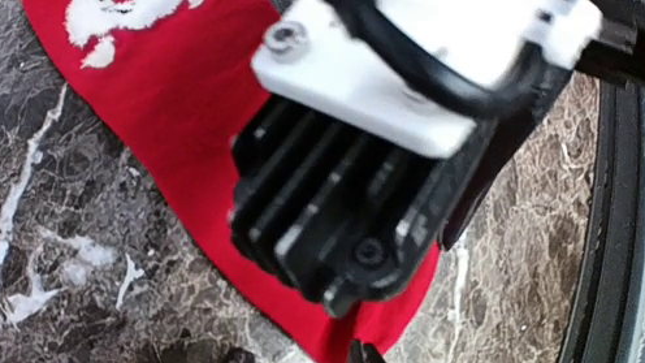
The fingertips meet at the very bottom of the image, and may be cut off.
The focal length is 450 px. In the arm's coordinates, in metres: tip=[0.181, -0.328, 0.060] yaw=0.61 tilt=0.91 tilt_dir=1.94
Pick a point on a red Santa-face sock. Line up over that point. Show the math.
Red Santa-face sock: pixel (148, 21)
Where the gripper would land: (253, 350)
Gap right in the image ≈ -0.048 m
Gap up in the image ≈ 0.121 m
Image right, in the arm's axes = (cos(yaw), sin(yaw)) = (cos(0.61), sin(0.61)) = (0.820, 0.573)
Image up, in the arm's axes = (-sin(yaw), cos(yaw)) = (-0.573, 0.820)
Move = gap right × image right + gap up × image up = -0.048 × (0.820, 0.573) + 0.121 × (-0.573, 0.820) = (-0.109, 0.072) m
New position = tip + move = (0.181, -0.328) + (-0.109, 0.072) = (0.072, -0.256) m
Distance to move = √((-0.109)² + 0.072²) = 0.131 m
Lined up to begin with (within 0.02 m)? 0.131 ≥ 0.02, so no
